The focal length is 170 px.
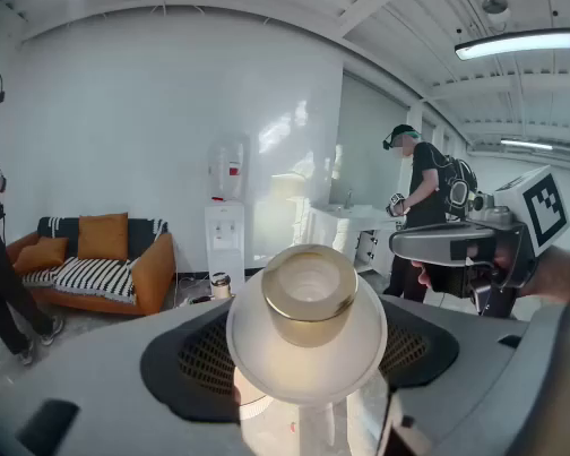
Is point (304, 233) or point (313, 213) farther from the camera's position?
point (304, 233)

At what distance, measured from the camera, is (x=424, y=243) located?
5.41 inches

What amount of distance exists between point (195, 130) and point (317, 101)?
1265mm

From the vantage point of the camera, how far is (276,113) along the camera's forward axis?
1.46 m

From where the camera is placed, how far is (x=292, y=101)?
4.794 ft

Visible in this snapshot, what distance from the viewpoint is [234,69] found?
1.21m

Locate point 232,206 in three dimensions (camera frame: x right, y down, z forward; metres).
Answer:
(-0.412, -0.165, 1.317)

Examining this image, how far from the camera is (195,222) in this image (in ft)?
5.10

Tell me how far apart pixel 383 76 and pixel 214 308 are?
2.96 meters

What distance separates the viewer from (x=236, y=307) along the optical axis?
82mm

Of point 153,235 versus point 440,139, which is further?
point 440,139

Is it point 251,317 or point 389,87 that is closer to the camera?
point 251,317

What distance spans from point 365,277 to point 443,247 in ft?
6.92

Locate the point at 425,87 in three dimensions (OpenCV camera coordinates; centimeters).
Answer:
(223.8, -227.4, 169.4)

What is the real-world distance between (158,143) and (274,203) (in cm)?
121.9

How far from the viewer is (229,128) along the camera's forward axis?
1.39 metres

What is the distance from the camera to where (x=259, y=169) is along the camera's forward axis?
62.57 inches

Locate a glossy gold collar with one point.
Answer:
(309,294)

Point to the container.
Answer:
(304, 356)
